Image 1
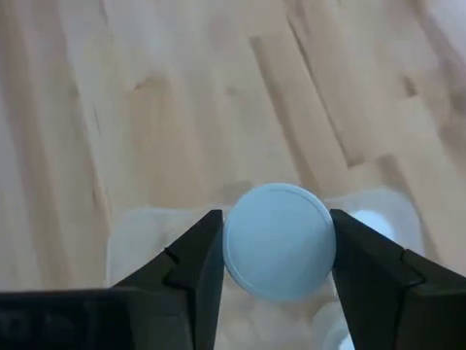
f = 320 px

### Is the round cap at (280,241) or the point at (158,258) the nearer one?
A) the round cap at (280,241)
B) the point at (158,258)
B

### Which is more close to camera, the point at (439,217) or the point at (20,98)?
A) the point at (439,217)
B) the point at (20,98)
A

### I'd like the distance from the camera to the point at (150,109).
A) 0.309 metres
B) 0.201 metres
A

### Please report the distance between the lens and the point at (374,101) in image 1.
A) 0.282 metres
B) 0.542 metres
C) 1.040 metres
A

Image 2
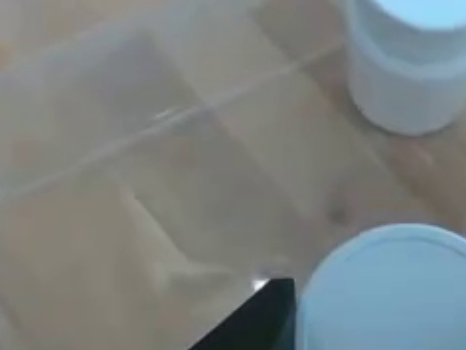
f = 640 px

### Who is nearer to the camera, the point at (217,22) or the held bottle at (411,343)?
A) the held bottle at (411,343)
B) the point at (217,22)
A

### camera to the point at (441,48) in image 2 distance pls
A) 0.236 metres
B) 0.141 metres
B

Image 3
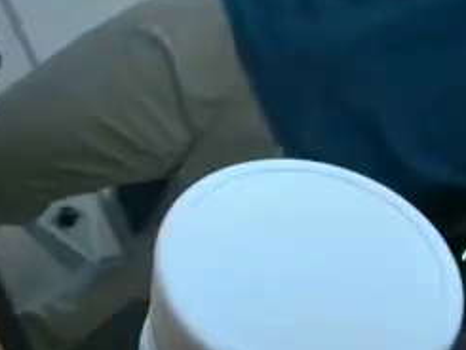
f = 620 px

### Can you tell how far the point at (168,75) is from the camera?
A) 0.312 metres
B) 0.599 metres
B

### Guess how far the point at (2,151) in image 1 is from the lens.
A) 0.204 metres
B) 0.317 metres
B

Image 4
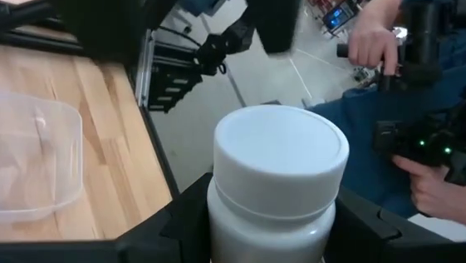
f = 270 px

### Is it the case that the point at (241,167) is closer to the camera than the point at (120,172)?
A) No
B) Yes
B

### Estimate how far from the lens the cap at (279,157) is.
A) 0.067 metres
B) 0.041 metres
A

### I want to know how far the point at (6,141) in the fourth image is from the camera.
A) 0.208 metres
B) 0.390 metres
B

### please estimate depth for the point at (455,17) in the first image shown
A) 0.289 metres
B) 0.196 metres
A

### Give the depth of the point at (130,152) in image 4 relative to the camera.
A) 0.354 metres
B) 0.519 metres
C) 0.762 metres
B

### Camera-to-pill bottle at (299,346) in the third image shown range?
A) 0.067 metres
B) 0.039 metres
A

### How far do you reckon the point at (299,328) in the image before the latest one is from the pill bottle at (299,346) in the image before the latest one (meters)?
0.002 metres

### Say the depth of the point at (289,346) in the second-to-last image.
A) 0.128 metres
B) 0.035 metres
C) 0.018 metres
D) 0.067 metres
D

